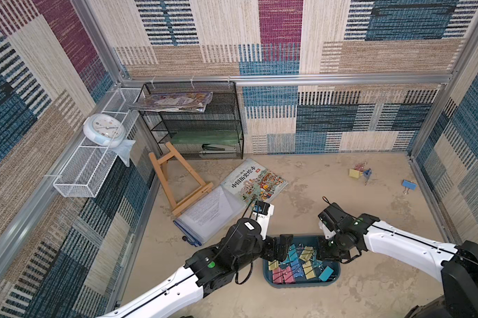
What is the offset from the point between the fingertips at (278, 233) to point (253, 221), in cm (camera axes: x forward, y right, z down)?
-16.8, -5.7, -6.2
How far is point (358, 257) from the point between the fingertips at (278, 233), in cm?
22.4
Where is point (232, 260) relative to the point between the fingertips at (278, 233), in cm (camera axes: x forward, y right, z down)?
-20.7, -9.7, 1.3
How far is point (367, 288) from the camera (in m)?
0.86
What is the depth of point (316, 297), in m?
0.84
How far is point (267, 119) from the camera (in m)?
1.12
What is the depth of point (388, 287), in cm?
85.3
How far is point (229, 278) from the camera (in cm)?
55.3
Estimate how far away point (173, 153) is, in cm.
95.0
